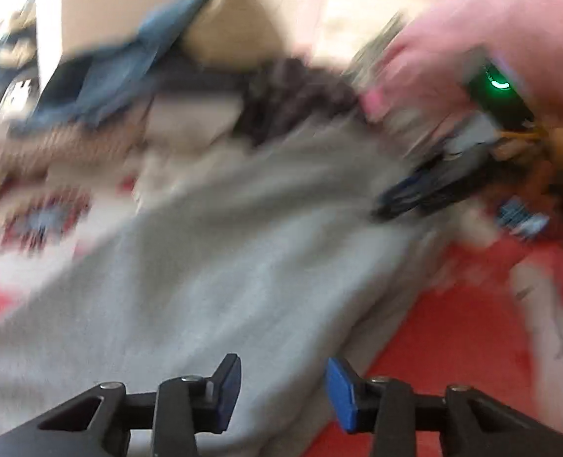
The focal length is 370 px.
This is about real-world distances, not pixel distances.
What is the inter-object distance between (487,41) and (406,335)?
0.391 m

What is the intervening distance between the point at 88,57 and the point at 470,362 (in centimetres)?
63.6

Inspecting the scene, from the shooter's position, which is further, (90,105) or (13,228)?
(90,105)

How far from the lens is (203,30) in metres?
0.476

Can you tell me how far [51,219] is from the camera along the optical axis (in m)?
0.358

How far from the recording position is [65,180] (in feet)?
1.438

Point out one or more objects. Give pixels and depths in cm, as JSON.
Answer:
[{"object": "bed", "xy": [452, 334], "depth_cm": 26.9}, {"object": "grey garment", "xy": [231, 265], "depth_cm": 27.2}]

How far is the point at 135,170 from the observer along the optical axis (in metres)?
0.439

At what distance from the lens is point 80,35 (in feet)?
4.848

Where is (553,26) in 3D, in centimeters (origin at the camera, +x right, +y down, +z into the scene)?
(33.8, -27.0, 32.5)

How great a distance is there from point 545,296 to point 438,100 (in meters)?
0.289

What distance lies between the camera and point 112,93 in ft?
1.424

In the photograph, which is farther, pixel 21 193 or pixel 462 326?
pixel 21 193

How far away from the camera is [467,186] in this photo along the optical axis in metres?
0.264

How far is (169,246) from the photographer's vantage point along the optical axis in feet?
0.916

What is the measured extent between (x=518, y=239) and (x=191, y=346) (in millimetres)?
416

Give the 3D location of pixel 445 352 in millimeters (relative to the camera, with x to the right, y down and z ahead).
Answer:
(125, 91, 253)

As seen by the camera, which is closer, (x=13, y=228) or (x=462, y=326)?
(x=462, y=326)
